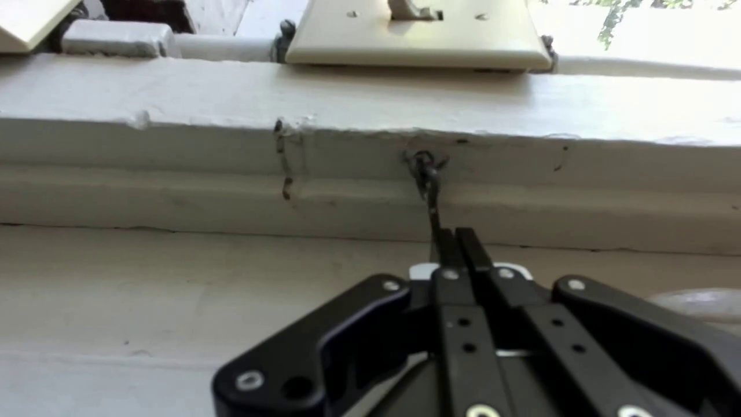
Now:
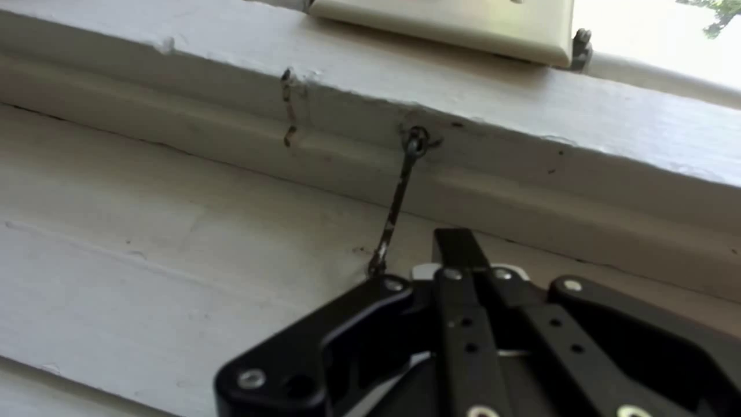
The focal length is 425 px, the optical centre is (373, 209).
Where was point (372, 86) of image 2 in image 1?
[369, 120]
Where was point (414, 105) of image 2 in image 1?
[415, 130]
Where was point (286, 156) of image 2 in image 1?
[287, 210]
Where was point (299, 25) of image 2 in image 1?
[276, 75]
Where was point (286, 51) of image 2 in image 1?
[271, 103]
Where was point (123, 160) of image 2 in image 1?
[100, 253]
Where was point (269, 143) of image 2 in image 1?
[267, 200]
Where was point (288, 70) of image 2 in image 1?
[279, 121]
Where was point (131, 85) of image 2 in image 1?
[100, 170]
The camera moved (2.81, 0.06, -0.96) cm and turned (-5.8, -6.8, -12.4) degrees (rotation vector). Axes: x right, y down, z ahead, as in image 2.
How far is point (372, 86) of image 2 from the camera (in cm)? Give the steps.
In image 1: (369, 120)
Lens distortion: small
With the camera's turn undone = (369, 120) rotated by (5.8, 6.8, 12.4) degrees = (445, 80)
Shift in x = 445 − 372 = 73 px
Pixels from centre = 445 − 373 = 72 px
Depth = (focal length × move right − pixels from centre × move ahead) ÷ shift = (425 × 2.81 − 72 × (-0.96)) ÷ 73 = (1194.25 − (-69.12)) ÷ 73 = 1263.37 ÷ 73 = 17.3 cm
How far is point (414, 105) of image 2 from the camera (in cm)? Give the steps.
In image 1: (415, 130)
Lens distortion: small
With the camera's turn undone = (415, 130) rotated by (5.8, 6.8, 12.4) degrees = (490, 100)
Shift in x = 490 − 414 = 76 px
Pixels from centre = 490 − 373 = 117 px
Depth = (focal length × move right − pixels from centre × move ahead) ÷ shift = (425 × 2.81 − 117 × (-0.96)) ÷ 76 = (1194.25 − (-112.32)) ÷ 76 = 1306.57 ÷ 76 = 17.2 cm
